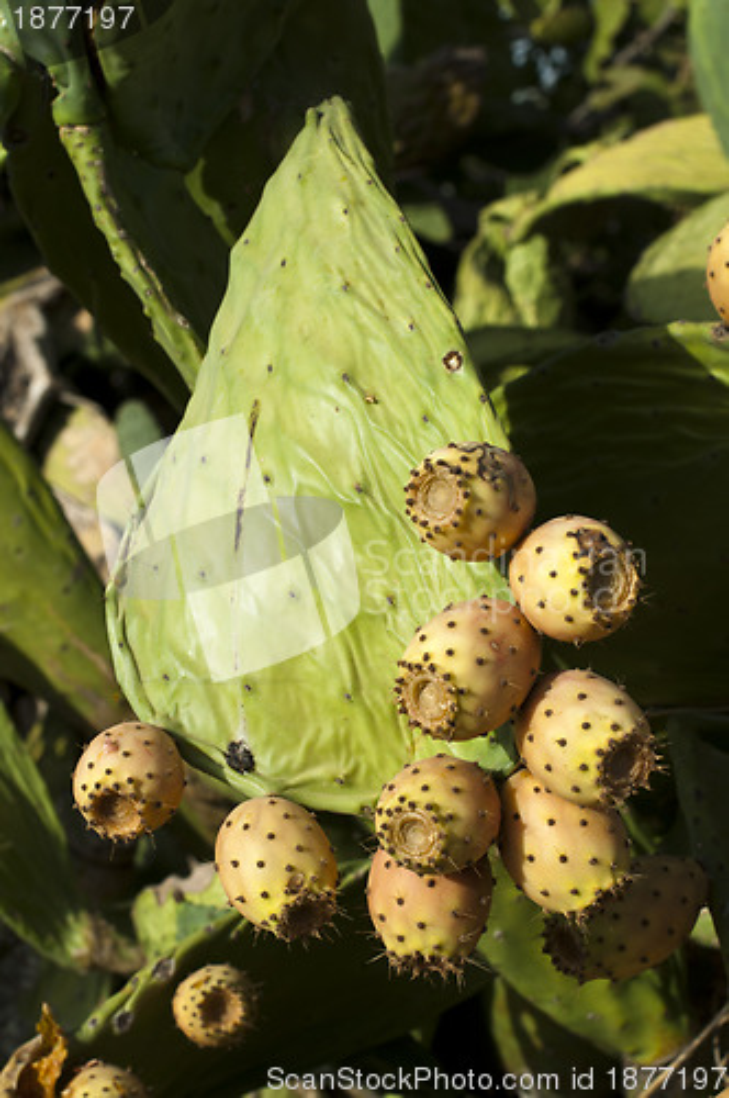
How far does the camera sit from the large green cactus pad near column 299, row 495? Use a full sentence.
The distance from the camera to the large green cactus pad near column 299, row 495 is 80.7 cm.
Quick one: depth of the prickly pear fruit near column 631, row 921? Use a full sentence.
The depth of the prickly pear fruit near column 631, row 921 is 83.0 cm.
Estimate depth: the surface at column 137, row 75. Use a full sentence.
Looking through the camera, the surface at column 137, row 75 is about 89.5 cm away.
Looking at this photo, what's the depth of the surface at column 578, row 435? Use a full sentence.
The distance from the camera to the surface at column 578, row 435 is 89.9 cm.
